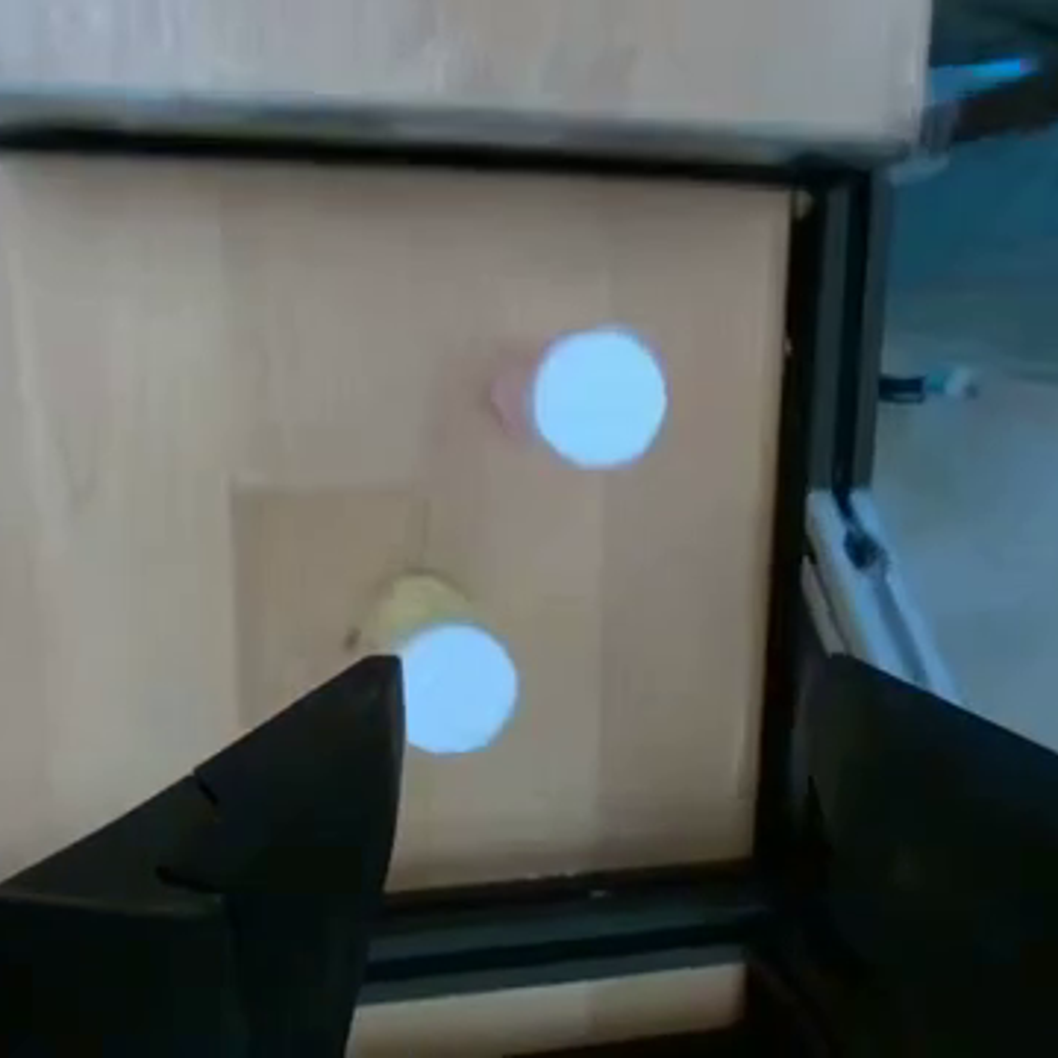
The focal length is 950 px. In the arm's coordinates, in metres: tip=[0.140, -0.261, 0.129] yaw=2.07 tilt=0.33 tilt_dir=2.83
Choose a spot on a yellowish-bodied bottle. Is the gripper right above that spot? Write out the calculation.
Yellowish-bodied bottle: pixel (442, 683)
Where the gripper would land: (420, 549)
Gap right in the image ≈ -0.005 m (measured in the arm's xy plane; from this camera angle, the point appears right of the landing spot)
Gap up in the image ≈ -0.019 m
Image right, in the arm's axes = (cos(yaw), sin(yaw)) = (cos(2.07), sin(2.07)) = (-0.479, 0.878)
Image up, in the arm's axes = (-sin(yaw), cos(yaw)) = (-0.878, -0.479)
Move = gap right · image right + gap up · image up = -0.005 · (-0.479, 0.878) + (-0.019) · (-0.878, -0.479) = (0.019, 0.005) m
New position = tip + move = (0.140, -0.261) + (0.019, 0.005) = (0.159, -0.256) m
Length of the move = √(0.019² + 0.005²) = 0.01965 m
Lined up (within 0.02 m)? 0.01965 < 0.02, so yes
